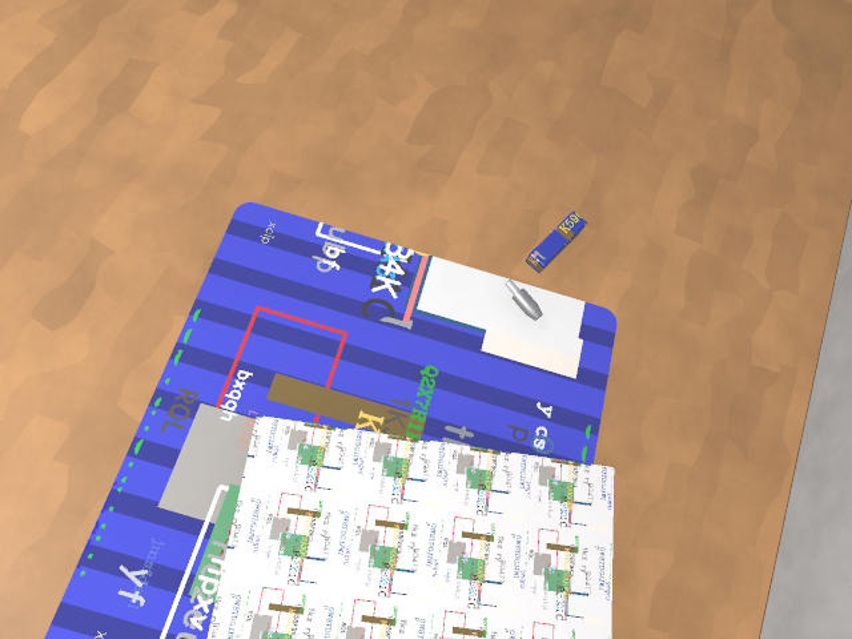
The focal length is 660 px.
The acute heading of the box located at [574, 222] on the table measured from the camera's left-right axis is 47°.
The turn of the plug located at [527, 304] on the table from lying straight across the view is 51°.
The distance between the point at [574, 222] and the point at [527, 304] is 3 inches.
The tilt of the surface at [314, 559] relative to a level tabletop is 0°.
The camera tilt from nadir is 22°.
